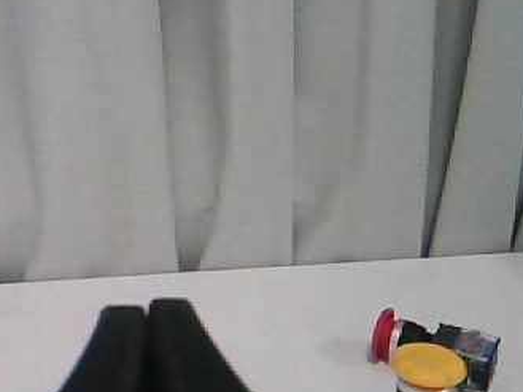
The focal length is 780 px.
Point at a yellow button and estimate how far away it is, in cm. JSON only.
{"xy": [428, 367], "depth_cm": 40.2}
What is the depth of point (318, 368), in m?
0.54
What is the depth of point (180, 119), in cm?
64.5
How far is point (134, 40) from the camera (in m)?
0.60
